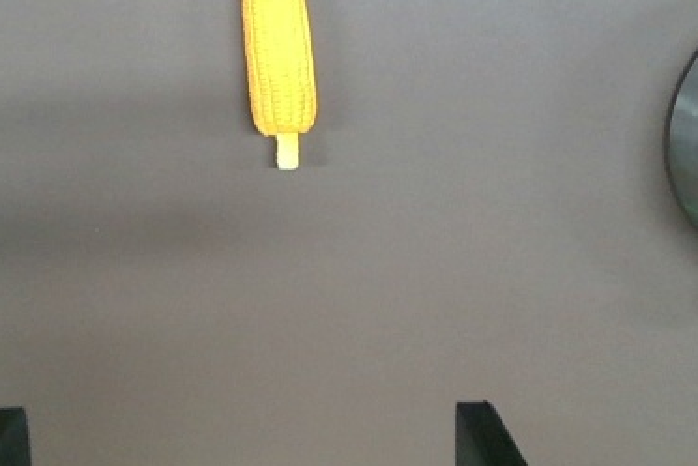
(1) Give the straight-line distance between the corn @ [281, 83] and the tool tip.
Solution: 37.9 centimetres
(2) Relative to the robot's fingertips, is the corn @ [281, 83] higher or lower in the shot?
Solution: higher
